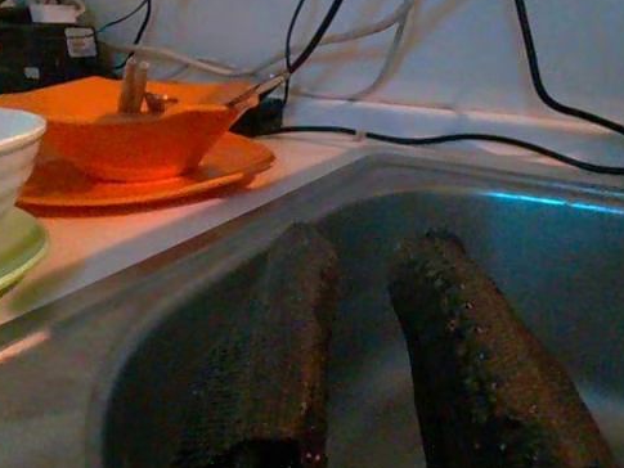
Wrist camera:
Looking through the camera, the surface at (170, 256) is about 28.5 cm away.
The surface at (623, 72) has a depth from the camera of 40.0 cm.
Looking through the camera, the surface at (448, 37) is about 46.5 cm away.
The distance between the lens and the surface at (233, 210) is 35.9 cm.
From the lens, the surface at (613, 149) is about 41.8 cm away.
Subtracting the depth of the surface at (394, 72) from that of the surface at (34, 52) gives 12.9 cm.
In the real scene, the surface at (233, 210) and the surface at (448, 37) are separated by 26.8 cm, point to point.
